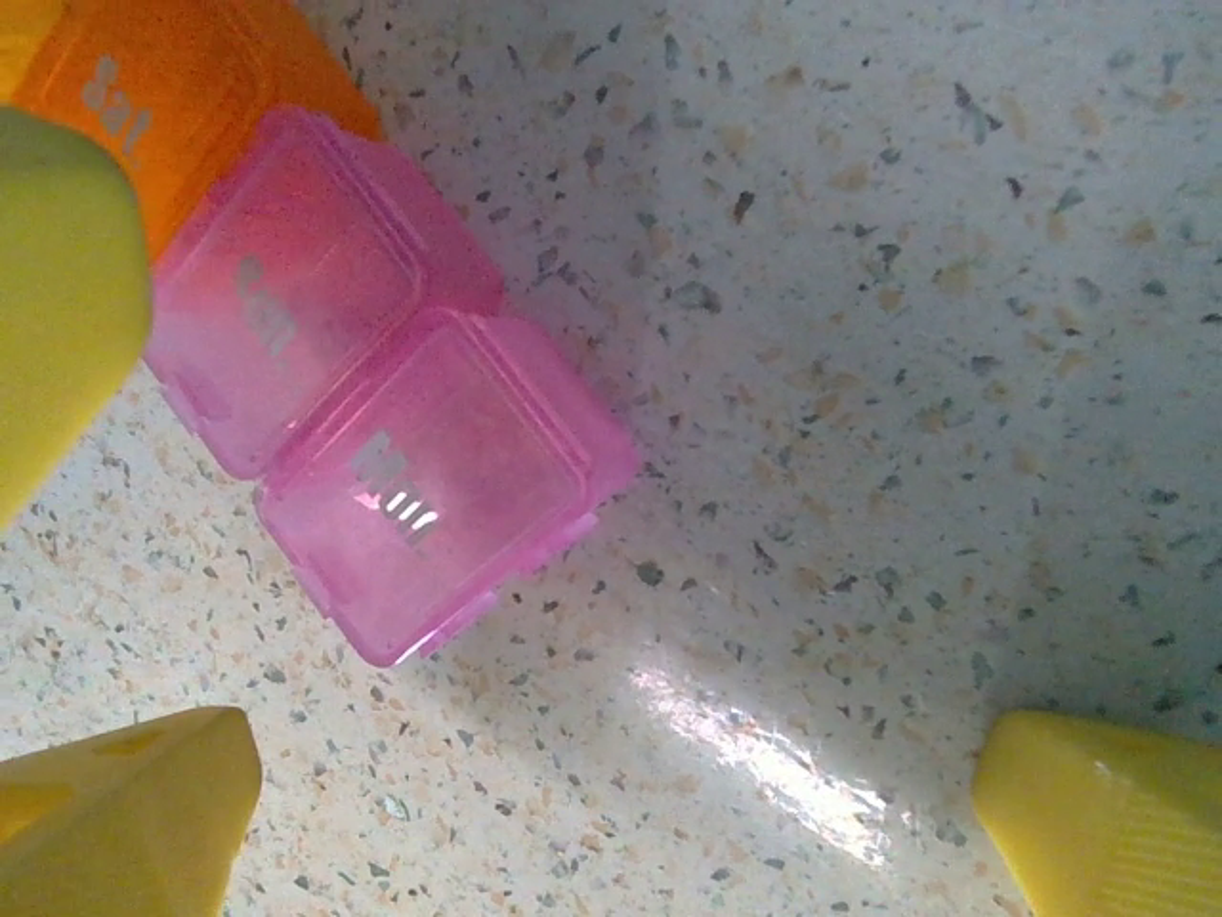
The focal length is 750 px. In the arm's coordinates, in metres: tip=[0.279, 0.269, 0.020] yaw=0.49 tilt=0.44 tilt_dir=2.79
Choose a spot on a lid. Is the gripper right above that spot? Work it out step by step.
Lid: pixel (426, 495)
Where the gripper would land: (650, 702)
Error right in the image ≈ -0.019 m
Error up in the image ≈ 0.033 m
Image right, in the arm's axes = (cos(yaw), sin(yaw)) = (cos(0.49), sin(0.49)) = (0.882, 0.471)
Image up, in the arm's axes = (-sin(yaw), cos(yaw)) = (-0.471, 0.882)
Move = error right × image right + error up × image up = -0.019 × (0.882, 0.471) + 0.033 × (-0.471, 0.882) = (-0.032, 0.020) m
New position = tip + move = (0.279, 0.269) + (-0.032, 0.020) = (0.247, 0.289) m
Distance to move = √((-0.032)² + 0.020²) = 0.038 m
Lined up (within 0.02 m)? 0.038 ≥ 0.02, so no
